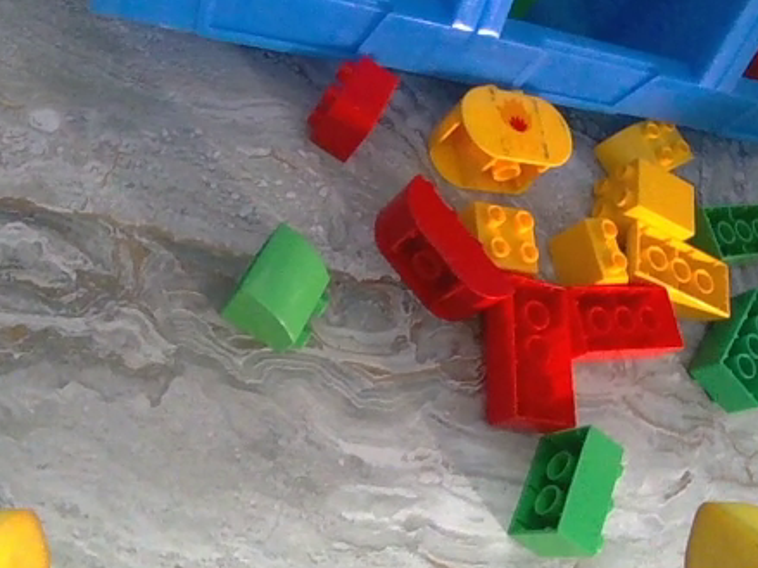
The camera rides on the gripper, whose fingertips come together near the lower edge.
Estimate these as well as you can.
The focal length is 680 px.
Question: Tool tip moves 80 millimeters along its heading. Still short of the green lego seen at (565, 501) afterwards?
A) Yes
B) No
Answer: A)

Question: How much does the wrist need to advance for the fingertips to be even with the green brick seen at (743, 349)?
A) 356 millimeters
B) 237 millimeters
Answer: B)

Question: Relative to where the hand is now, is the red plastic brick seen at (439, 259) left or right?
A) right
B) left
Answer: A)

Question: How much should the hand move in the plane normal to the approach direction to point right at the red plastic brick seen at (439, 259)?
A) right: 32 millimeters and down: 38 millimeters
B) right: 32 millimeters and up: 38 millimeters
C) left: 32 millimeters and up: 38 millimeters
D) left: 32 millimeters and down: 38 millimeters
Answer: A)

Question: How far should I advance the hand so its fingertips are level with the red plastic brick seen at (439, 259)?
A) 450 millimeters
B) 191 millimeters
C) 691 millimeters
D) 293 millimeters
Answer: B)

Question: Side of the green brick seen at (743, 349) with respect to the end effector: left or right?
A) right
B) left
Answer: A)

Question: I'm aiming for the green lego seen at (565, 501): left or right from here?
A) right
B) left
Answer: A)

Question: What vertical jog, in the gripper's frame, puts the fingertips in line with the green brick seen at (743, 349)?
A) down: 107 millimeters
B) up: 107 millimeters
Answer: A)

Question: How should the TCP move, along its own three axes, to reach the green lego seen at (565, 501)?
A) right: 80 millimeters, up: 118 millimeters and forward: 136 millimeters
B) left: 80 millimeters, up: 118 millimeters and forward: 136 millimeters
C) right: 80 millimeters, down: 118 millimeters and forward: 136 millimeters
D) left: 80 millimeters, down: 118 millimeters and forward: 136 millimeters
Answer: C)

